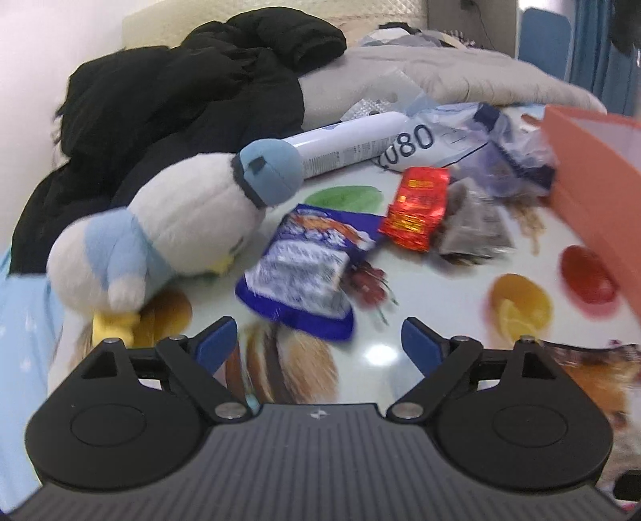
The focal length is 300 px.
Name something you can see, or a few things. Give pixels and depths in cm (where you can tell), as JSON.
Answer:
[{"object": "grey pyramid-shaped sachet", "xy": [473, 225], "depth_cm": 24.9}, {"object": "crinkled blue-and-white foil snack packet", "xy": [301, 273], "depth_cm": 22.7}, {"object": "crumpled clear-and-navy plastic bag", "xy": [493, 136]}, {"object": "shiny red foil wrapper", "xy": [417, 209], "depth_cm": 28.5}, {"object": "soft plush penguin", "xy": [176, 225], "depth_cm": 21.4}, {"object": "smooth white cylindrical tube", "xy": [353, 148], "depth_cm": 36.5}]

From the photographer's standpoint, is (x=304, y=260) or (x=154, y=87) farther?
(x=154, y=87)

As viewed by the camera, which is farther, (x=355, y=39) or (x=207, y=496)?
(x=355, y=39)

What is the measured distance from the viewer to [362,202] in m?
0.339

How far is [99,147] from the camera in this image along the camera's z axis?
340mm

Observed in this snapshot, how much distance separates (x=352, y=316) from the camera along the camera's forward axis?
0.222 meters

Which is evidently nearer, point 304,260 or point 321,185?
point 304,260

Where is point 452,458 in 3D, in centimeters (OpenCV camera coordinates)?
(2.4, 3.8, 4.1)

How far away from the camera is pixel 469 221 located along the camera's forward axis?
0.250m

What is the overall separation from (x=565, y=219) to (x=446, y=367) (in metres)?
0.341

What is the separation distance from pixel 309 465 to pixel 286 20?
2.260 ft

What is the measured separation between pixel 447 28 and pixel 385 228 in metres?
2.004

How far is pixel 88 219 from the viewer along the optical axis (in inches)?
7.91

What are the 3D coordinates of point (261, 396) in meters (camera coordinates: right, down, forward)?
(-0.043, 0.105, 0.195)

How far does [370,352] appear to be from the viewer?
0.212 meters

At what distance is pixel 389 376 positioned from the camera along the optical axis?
0.643 feet

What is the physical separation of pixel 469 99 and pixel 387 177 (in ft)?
1.176

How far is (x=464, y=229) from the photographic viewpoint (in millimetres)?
252
